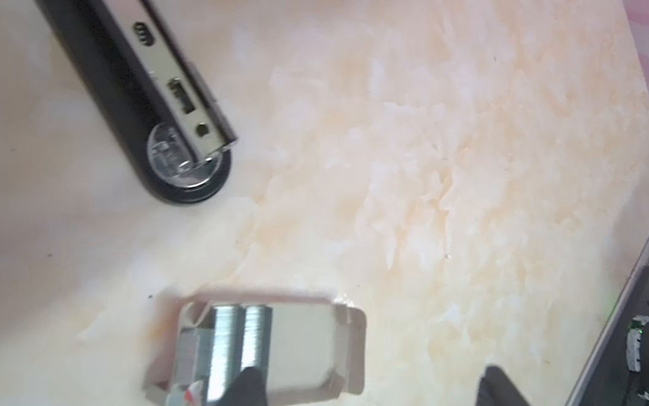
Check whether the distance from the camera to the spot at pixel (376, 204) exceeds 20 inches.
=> No
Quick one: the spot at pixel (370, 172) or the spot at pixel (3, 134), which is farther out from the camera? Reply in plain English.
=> In terms of distance to the camera, between the spot at pixel (3, 134) and the spot at pixel (370, 172) the larger belongs to the spot at pixel (370, 172).
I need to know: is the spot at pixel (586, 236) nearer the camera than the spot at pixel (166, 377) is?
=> No
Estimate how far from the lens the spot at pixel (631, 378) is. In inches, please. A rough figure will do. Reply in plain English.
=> The distance from the camera to the spot at pixel (631, 378) is 15 inches.
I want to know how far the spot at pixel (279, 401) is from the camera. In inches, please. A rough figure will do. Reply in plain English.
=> The camera is separated from the spot at pixel (279, 401) by 8 inches.
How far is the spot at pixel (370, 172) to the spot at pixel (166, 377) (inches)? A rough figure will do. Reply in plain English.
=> Taking depth into account, the spot at pixel (370, 172) and the spot at pixel (166, 377) are 5 inches apart.
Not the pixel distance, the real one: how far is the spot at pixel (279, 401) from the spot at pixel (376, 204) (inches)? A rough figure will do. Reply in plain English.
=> The actual distance between the spot at pixel (279, 401) and the spot at pixel (376, 204) is close to 4 inches.
